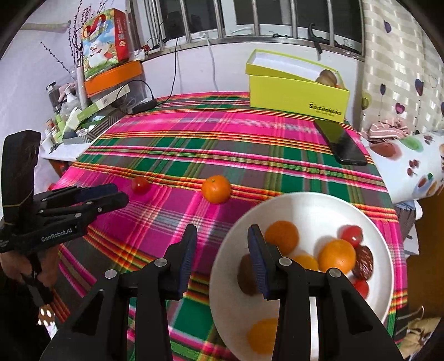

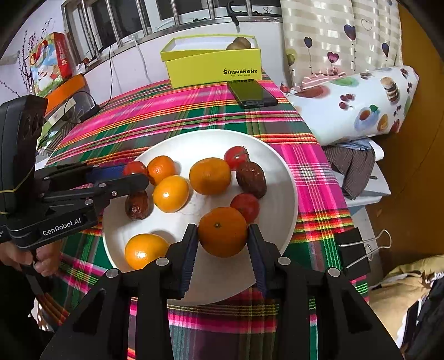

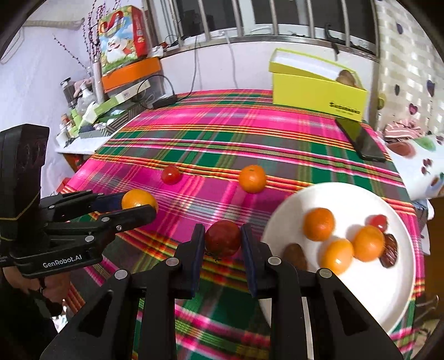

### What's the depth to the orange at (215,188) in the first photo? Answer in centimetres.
19.9 centimetres

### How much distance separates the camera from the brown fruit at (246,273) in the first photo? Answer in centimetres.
13.3 centimetres

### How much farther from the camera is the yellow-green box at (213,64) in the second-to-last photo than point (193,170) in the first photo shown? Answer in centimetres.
10.7 centimetres

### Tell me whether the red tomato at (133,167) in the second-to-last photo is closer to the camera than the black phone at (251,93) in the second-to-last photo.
Yes

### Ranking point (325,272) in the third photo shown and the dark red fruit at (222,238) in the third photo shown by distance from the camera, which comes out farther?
The dark red fruit at (222,238) in the third photo shown

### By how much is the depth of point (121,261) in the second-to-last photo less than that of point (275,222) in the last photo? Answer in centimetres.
3.5 centimetres

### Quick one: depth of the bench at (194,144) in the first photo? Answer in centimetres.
32.6 centimetres

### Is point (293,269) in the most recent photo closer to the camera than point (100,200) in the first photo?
Yes

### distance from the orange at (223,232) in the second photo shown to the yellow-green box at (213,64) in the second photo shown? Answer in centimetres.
45.1 centimetres

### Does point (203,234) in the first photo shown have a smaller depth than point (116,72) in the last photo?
Yes

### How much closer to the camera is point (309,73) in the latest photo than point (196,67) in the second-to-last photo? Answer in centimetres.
7.4 centimetres

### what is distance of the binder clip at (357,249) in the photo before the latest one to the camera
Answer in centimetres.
11.2 centimetres

